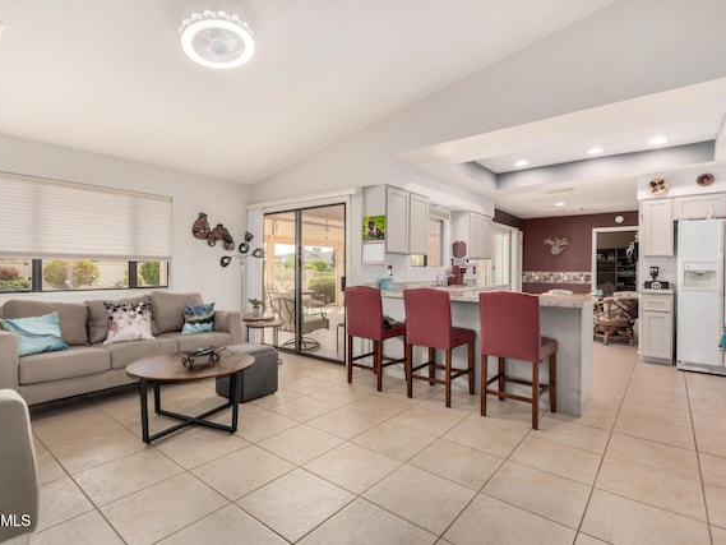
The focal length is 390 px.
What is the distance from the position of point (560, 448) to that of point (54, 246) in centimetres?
516

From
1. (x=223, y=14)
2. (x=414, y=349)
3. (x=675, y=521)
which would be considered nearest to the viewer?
(x=675, y=521)

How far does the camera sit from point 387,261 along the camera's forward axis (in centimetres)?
487

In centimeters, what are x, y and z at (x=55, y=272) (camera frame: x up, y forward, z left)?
(0, 420, 344)

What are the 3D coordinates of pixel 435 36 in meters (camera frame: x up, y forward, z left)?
(1.94, 3.21, -0.59)

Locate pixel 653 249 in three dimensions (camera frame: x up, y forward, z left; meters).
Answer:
(0.31, 5.41, -3.93)

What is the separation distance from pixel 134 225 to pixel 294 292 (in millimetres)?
2219

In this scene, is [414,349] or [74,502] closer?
[74,502]

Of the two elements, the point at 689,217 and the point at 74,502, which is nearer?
the point at 74,502

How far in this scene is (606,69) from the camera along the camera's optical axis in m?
3.16

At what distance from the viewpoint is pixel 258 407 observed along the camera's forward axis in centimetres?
342

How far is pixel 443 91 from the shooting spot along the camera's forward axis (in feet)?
13.4

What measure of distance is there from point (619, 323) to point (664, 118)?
13.4 feet

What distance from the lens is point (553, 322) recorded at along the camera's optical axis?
3460 millimetres

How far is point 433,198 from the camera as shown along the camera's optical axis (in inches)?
220

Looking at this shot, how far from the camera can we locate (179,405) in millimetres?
3418

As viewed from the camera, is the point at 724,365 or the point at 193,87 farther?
the point at 724,365

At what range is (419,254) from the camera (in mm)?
5441

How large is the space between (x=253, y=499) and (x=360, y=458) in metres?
0.74

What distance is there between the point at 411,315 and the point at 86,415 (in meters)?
2.94

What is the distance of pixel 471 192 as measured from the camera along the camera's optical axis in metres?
6.51

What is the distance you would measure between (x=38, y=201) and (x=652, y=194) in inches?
297

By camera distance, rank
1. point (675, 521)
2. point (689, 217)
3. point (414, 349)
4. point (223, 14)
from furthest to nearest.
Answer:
point (689, 217) > point (414, 349) > point (223, 14) > point (675, 521)
